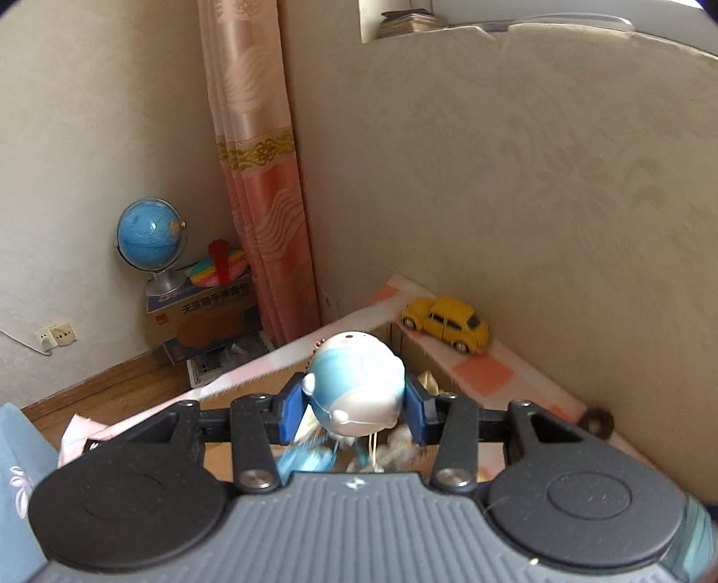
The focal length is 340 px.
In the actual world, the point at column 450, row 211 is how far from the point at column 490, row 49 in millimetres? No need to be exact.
206
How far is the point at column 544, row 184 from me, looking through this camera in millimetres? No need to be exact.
266
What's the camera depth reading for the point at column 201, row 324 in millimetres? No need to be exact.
913
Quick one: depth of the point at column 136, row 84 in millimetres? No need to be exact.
671
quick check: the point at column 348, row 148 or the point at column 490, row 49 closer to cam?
point at column 490, row 49
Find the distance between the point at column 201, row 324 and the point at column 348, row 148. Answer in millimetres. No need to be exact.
672
